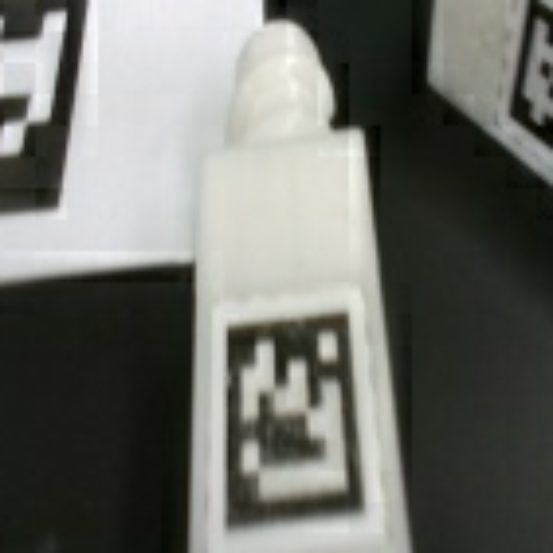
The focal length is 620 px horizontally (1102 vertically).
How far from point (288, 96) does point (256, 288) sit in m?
0.030

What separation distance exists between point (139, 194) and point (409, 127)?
6.6 cm

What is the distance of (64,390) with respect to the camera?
13.1 cm

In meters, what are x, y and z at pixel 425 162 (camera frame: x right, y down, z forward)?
(0.036, -0.015, 0.148)

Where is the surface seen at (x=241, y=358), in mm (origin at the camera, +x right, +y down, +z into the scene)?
(-5, 7, 95)

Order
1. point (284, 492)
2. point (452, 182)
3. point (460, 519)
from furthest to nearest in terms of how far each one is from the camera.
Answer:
point (452, 182), point (460, 519), point (284, 492)

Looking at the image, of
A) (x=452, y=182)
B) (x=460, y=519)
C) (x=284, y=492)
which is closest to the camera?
(x=284, y=492)

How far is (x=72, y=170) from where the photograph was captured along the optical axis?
0.153 meters

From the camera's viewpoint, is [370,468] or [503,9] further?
[503,9]

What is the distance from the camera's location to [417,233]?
0.140 meters

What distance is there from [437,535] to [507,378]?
0.084 feet

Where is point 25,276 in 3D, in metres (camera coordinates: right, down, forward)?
(-0.057, 0.000, 0.142)

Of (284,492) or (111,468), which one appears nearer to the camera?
(284,492)

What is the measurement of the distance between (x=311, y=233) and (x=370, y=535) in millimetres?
32

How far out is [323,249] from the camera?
0.334ft

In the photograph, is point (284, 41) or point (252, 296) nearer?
point (252, 296)

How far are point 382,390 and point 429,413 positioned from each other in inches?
1.39

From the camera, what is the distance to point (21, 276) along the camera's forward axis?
14.2cm

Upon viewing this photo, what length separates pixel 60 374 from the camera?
133mm

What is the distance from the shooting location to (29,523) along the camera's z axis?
0.396 ft

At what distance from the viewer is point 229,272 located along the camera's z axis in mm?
102

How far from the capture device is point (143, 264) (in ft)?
0.463
